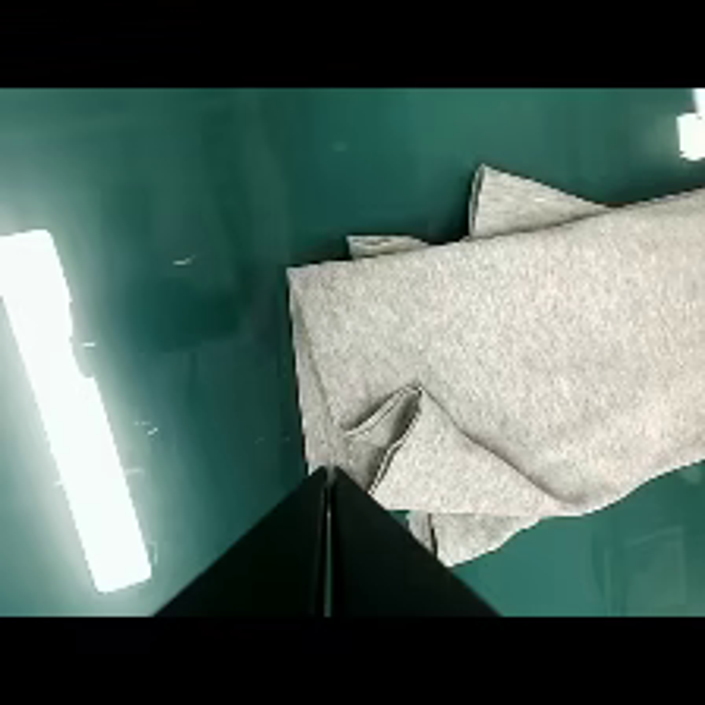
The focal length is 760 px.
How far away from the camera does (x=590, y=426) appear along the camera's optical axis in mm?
390

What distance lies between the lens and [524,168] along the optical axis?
0.384 meters

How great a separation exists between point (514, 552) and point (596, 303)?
14.7 cm

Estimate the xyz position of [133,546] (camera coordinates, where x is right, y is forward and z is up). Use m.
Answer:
(-0.096, 0.373, -0.090)

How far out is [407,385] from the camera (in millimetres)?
363

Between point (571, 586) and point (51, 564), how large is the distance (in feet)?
0.937

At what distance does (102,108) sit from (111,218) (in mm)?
47

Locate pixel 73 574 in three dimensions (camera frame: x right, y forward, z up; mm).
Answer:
(-124, 369, -102)

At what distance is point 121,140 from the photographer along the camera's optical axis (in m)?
0.333

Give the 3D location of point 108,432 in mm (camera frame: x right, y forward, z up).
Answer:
(-104, 357, -32)

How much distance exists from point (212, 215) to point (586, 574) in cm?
29.3

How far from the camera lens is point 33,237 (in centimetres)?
33.2

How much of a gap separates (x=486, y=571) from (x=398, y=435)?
114 mm

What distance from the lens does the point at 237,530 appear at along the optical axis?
38.4cm

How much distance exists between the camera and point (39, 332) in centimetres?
34.0

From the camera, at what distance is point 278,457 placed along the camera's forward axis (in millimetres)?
379

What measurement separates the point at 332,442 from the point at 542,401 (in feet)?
0.359

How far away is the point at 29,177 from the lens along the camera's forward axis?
1.073 ft
